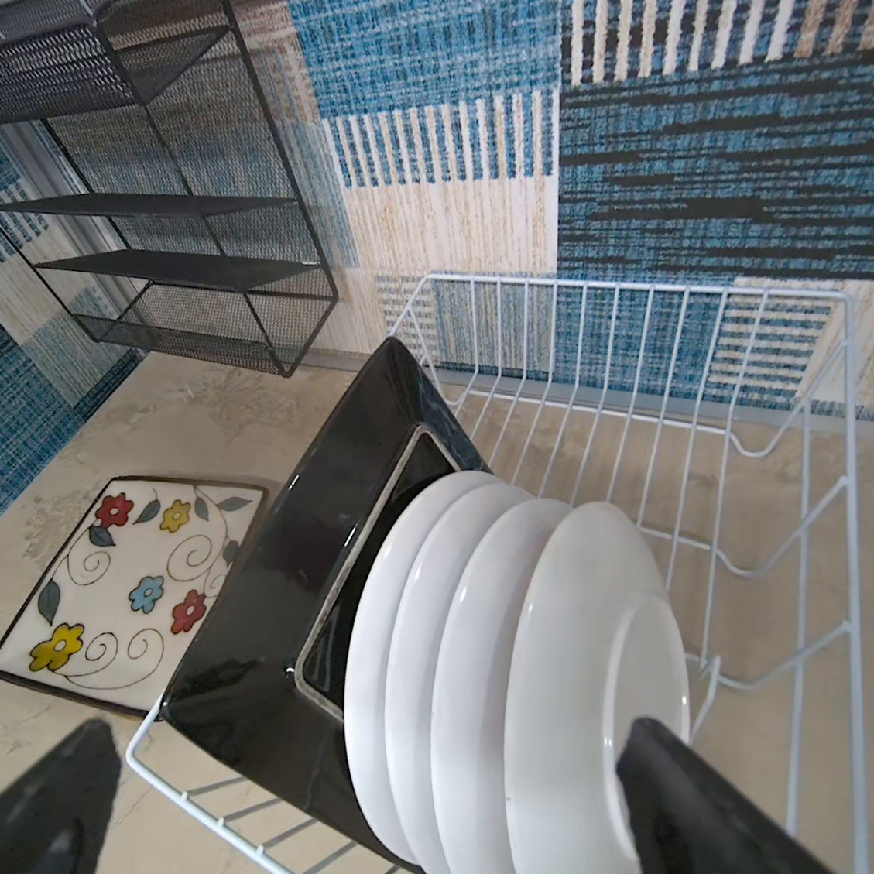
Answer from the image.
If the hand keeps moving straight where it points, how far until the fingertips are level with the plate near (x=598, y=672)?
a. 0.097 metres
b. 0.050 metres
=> a
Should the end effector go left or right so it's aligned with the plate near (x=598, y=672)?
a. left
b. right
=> b
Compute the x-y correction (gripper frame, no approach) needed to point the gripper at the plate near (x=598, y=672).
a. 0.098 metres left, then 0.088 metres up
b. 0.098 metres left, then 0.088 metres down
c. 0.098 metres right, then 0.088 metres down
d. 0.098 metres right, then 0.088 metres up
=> c
